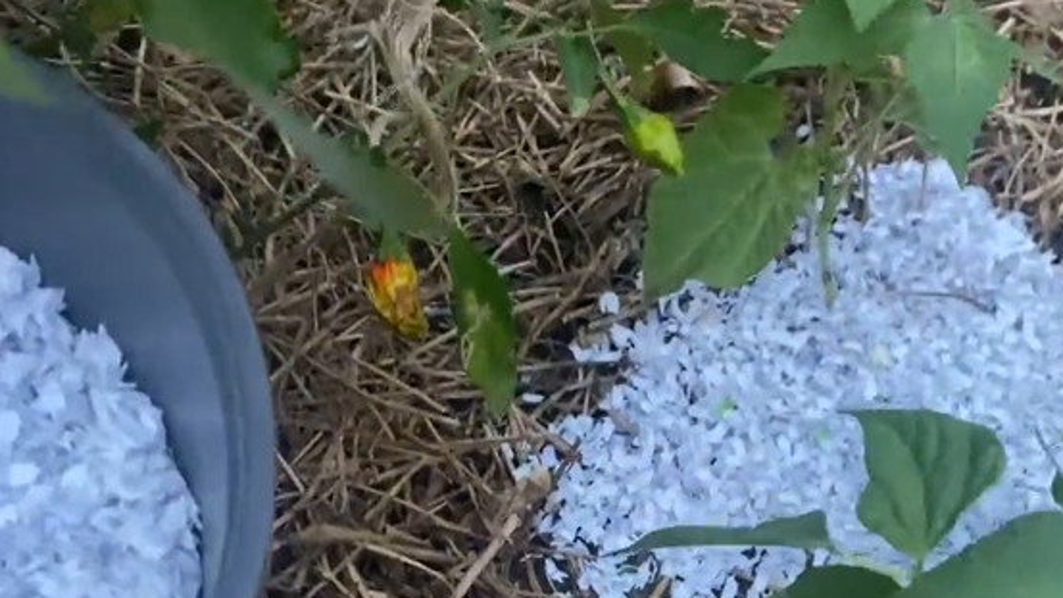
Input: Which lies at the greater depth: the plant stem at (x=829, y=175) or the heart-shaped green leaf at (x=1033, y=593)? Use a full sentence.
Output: Of the plant stem at (x=829, y=175) and the heart-shaped green leaf at (x=1033, y=593), the one with the larger depth is the plant stem.
